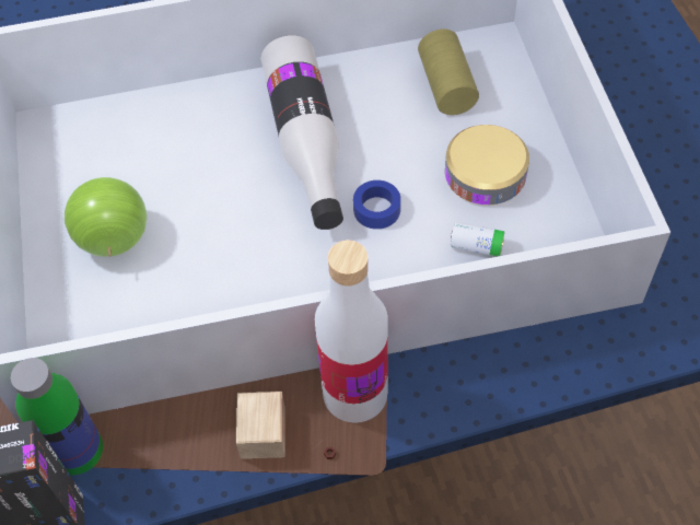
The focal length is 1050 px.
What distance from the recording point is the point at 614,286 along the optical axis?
98.0cm

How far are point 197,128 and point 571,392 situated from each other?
1.614 feet

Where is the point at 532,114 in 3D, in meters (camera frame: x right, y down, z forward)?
(0.198, -0.161, 1.149)

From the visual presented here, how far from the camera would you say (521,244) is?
105.8cm

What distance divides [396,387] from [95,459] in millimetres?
282

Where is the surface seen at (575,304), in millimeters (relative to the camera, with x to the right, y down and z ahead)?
(212, 40, 995)

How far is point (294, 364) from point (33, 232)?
12.72 inches

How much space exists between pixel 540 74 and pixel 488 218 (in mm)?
198

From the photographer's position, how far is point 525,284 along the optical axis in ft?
3.094

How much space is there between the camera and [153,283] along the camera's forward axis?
1044mm

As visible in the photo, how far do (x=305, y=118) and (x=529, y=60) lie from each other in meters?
0.285

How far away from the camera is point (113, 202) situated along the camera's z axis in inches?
39.60

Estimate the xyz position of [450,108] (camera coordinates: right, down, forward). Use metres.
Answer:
(0.108, -0.166, 1.139)

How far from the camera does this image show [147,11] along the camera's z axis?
3.593 ft

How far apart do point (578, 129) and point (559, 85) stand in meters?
0.060

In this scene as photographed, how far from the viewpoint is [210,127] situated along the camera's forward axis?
115.3cm

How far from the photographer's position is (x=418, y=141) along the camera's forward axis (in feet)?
3.718

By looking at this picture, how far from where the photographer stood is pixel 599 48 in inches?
47.39
